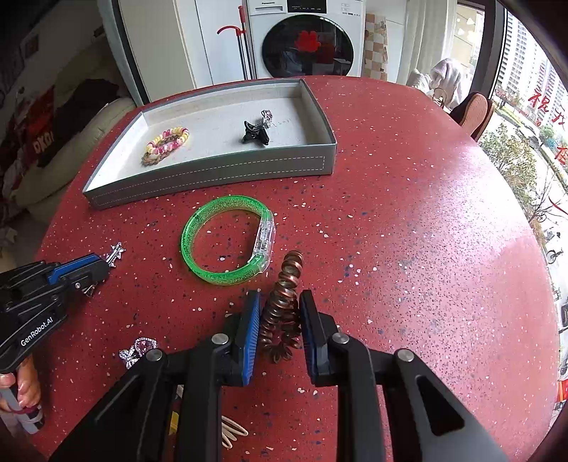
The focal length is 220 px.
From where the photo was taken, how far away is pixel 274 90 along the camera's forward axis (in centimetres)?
29.1

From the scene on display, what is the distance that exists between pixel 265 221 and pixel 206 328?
87mm

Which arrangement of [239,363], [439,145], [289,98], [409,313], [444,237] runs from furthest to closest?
1. [289,98]
2. [439,145]
3. [444,237]
4. [409,313]
5. [239,363]

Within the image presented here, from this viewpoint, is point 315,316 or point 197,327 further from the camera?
point 197,327

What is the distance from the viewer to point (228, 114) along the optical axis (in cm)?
28.3

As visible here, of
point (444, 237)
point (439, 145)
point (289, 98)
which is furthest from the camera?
point (289, 98)

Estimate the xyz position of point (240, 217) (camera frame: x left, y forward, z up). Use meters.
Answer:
(0.032, 0.182, 0.022)

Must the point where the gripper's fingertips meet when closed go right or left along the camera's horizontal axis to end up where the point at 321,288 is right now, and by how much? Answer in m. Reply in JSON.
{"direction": "right", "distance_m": 0.029}

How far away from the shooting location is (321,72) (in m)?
0.933

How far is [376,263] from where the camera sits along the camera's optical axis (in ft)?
0.499

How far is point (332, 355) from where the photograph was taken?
70 mm

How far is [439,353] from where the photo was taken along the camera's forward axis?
4.35 inches

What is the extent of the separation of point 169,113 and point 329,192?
31.9cm

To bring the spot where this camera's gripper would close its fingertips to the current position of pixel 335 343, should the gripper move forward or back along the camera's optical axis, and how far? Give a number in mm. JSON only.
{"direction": "back", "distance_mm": 58}

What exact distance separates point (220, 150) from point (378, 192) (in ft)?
0.580

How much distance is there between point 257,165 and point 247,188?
25 mm

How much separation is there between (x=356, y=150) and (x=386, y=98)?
22.5cm

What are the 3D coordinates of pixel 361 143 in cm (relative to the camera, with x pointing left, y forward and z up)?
(-10.1, 22.9, 11.9)

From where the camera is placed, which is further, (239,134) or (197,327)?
(239,134)

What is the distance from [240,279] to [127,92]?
134.8 cm

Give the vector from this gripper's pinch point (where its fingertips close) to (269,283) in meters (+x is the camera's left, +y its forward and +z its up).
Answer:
(0.007, 0.022, 0.008)

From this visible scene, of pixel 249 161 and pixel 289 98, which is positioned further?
pixel 289 98

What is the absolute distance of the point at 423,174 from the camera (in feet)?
0.652

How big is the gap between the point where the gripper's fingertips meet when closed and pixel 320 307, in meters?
0.030

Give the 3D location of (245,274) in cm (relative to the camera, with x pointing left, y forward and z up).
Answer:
(2.2, 14.3, -2.1)

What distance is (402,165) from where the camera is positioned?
20.6 centimetres

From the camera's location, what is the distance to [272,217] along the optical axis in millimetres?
163
